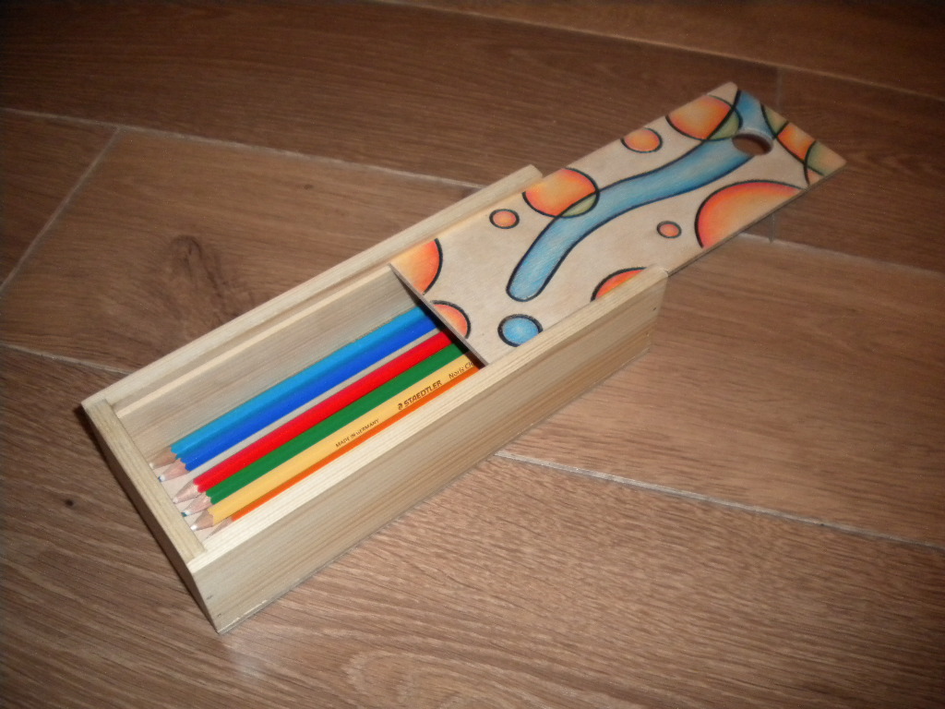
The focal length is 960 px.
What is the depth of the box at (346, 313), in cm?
38.1
